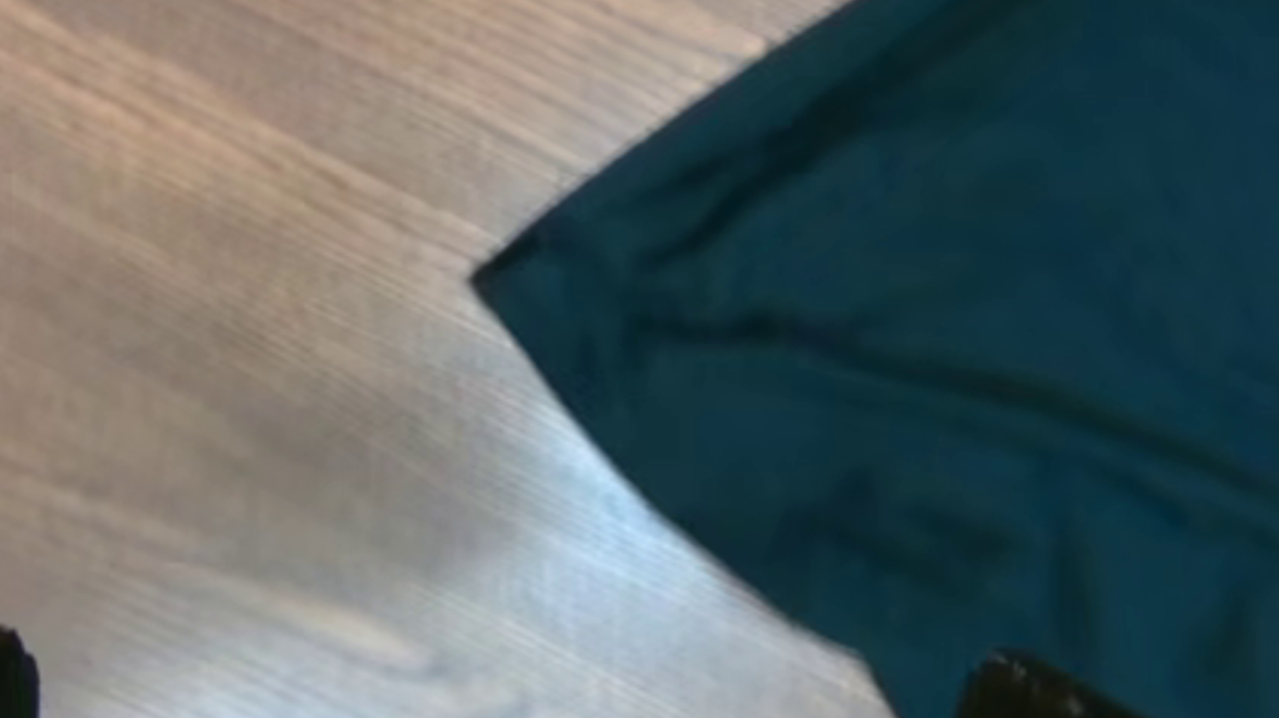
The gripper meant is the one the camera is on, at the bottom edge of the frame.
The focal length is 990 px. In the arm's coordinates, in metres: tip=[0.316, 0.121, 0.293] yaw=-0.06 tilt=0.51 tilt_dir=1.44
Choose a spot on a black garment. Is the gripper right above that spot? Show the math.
Black garment: pixel (997, 317)
Spot straight below the gripper: (468, 456)
Gap right in the picture ≈ 0.216 m
Gap up in the picture ≈ 0.057 m
Picture right, in the arm's axes = (cos(yaw), sin(yaw)) = (cos(-0.06), sin(-0.06)) = (0.998, -0.060)
Picture up, in the arm's axes = (-sin(yaw), cos(yaw)) = (0.060, 0.998)
Move = gap right * picture right + gap up * picture up = 0.216 * (0.998, -0.060) + 0.057 * (0.060, 0.998) = (0.219, 0.044) m
Goal = tip + move = (0.316, 0.121) + (0.219, 0.044) = (0.535, 0.165) m
Length of the move = sqrt(0.219^2 + 0.044^2) = 0.223 m
Lined up (within 0.02 m)? 0.223 >= 0.02, so no
